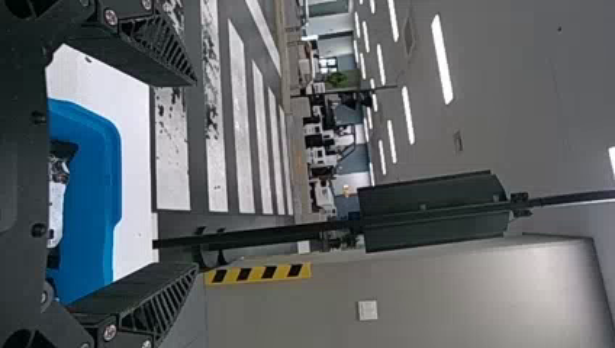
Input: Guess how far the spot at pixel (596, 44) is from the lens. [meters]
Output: 1.863 meters
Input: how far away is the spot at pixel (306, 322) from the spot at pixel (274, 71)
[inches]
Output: 199.9 inches
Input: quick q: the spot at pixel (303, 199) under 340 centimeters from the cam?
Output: no
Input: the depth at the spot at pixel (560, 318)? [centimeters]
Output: 201.8 centimeters
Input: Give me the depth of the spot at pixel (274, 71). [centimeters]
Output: 618.9 centimeters
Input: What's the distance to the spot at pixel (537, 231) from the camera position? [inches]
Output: 105.2 inches
